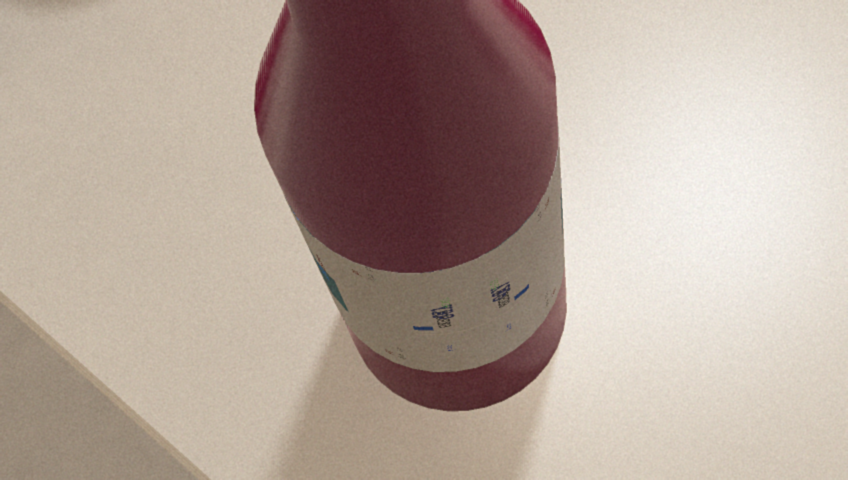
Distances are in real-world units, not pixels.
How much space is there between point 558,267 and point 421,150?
0.349 feet

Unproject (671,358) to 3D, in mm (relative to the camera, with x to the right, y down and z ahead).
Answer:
(66, 32, 448)

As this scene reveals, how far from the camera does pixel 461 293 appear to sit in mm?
357

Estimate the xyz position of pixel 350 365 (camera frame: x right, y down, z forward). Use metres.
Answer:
(-0.020, 0.034, 0.456)

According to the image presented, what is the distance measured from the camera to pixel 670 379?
0.446m

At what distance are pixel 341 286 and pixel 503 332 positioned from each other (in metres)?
0.045

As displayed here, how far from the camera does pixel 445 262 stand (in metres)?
0.337

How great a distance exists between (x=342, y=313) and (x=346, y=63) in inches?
5.21

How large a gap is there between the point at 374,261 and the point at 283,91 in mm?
46

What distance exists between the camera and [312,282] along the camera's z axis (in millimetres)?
465

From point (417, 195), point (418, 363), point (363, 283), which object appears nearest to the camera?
point (417, 195)

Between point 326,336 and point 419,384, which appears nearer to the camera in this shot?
point 419,384

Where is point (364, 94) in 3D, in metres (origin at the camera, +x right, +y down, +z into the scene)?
(-0.010, -0.025, 0.291)

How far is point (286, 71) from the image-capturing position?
30.3 cm

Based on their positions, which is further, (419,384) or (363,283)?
(419,384)

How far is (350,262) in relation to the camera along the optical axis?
0.344 meters

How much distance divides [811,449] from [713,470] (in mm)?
26

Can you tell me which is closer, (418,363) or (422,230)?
(422,230)

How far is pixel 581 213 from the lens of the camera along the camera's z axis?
465 millimetres

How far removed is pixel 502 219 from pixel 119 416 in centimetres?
103.6

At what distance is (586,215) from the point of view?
464mm

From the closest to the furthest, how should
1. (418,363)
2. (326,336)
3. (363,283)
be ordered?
(363,283) < (418,363) < (326,336)

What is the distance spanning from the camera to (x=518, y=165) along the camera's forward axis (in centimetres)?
31.9
